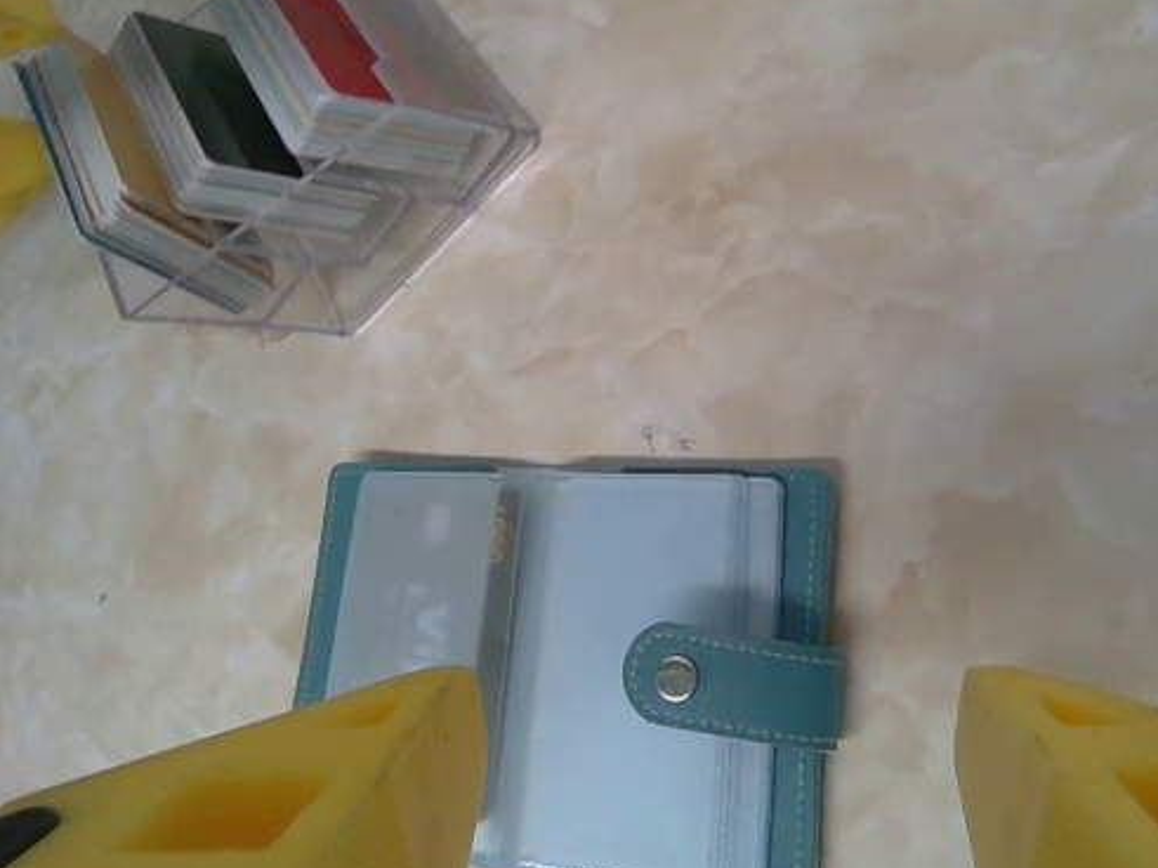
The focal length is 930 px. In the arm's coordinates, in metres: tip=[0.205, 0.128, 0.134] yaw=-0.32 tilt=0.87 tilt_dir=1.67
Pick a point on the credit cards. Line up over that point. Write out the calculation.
Credit cards: pixel (270, 104)
Spot straight below the gripper: (968, 689)
Offset right in the image ≈ -0.172 m
Offset up in the image ≈ 0.161 m
Image right, in the arm's axes = (cos(yaw), sin(yaw)) = (cos(-0.32), sin(-0.32)) = (0.949, -0.315)
Image up, in the arm's axes = (-sin(yaw), cos(yaw)) = (0.315, 0.949)
Move = offset right * image right + offset up * image up = -0.172 * (0.949, -0.315) + 0.161 * (0.315, 0.949) = (-0.113, 0.207) m
Goal = tip + move = (0.205, 0.128) + (-0.113, 0.207) = (0.092, 0.335) m
Distance to move = sqrt((-0.113)^2 + 0.207^2) = 0.236 m
Lined up already (within 0.02 m)? 0.236 >= 0.02, so no
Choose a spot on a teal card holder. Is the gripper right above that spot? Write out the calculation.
Teal card holder: pixel (562, 706)
Spot straight below the gripper: (968, 689)
Offset right in the image ≈ -0.099 m
Offset up in the image ≈ -0.004 m
Image right, in the arm's axes = (cos(yaw), sin(yaw)) = (cos(-0.32), sin(-0.32)) = (0.949, -0.315)
Image up, in the arm's axes = (-sin(yaw), cos(yaw)) = (0.315, 0.949)
Move = offset right * image right + offset up * image up = -0.099 * (0.949, -0.315) + (-0.004) * (0.315, 0.949) = (-0.095, 0.027) m
Goal = tip + move = (0.205, 0.128) + (-0.095, 0.027) = (0.110, 0.155) m
Distance to move = sqrt((-0.095)^2 + 0.027^2) = 0.099 m
Lined up (within 0.02 m)? 0.099 >= 0.02, so no
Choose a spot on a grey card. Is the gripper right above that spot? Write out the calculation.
Grey card: pixel (409, 576)
Spot straight below the gripper: (968, 689)
Offset right in the image ≈ -0.151 m
Offset up in the image ≈ 0.030 m
Image right, in the arm's axes = (cos(yaw), sin(yaw)) = (cos(-0.32), sin(-0.32)) = (0.949, -0.315)
Image up, in the arm's axes = (-sin(yaw), cos(yaw)) = (0.315, 0.949)
Move = offset right * image right + offset up * image up = -0.151 * (0.949, -0.315) + 0.030 * (0.315, 0.949) = (-0.134, 0.076) m
Goal = tip + move = (0.205, 0.128) + (-0.134, 0.076) = (0.071, 0.204) m
Distance to move = sqrt((-0.134)^2 + 0.076^2) = 0.154 m
Lined up (within 0.02 m)? 0.154 >= 0.02, so no
